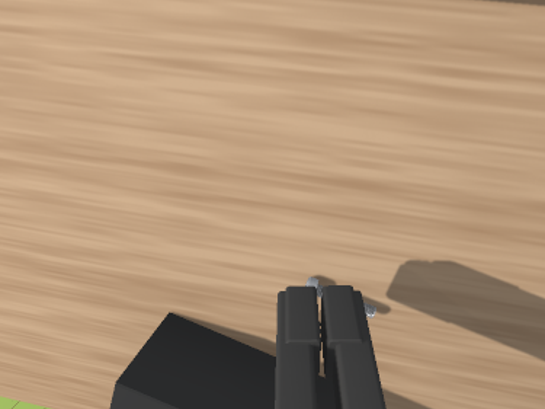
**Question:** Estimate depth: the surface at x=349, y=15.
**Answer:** 13.9 cm from the camera.

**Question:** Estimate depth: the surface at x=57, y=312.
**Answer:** 21.4 cm from the camera.

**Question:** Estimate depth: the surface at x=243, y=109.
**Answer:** 15.7 cm from the camera.

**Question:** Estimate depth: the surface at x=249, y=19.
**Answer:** 14.6 cm from the camera.

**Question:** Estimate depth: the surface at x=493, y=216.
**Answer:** 14.9 cm from the camera.

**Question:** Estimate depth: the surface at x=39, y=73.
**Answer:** 16.9 cm from the camera.

